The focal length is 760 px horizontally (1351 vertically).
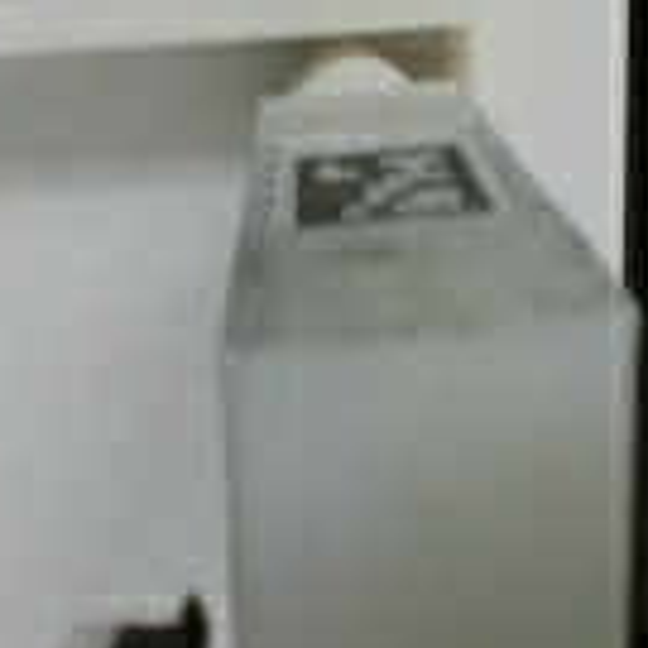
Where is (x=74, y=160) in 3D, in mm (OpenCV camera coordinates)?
(-49, -18, 150)

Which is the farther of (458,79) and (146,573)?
(146,573)

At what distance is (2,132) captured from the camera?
14.8cm

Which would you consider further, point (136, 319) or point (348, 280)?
point (136, 319)

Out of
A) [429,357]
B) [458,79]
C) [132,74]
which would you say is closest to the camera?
[429,357]

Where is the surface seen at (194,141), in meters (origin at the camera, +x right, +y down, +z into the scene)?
(-0.026, -0.020, 0.151)

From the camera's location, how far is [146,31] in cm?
12.2

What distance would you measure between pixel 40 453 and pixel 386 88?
84 millimetres

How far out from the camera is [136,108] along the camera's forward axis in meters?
0.149

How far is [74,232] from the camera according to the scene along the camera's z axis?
0.152m

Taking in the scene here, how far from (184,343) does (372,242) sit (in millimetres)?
90

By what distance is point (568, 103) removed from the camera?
127 mm

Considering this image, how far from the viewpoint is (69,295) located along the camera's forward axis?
0.505ft

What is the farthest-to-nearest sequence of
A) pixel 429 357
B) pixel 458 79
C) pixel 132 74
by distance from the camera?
pixel 132 74 > pixel 458 79 > pixel 429 357

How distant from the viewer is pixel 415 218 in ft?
0.256

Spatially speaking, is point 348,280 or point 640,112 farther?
point 640,112

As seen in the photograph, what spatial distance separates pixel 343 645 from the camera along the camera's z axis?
0.064m

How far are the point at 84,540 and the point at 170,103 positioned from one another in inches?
2.17

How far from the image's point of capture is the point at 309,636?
0.064m

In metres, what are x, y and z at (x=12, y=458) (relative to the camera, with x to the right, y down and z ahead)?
(-0.064, 0.015, 0.158)

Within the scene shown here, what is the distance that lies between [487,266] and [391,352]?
1.3 centimetres

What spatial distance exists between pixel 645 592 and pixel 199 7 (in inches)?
4.90
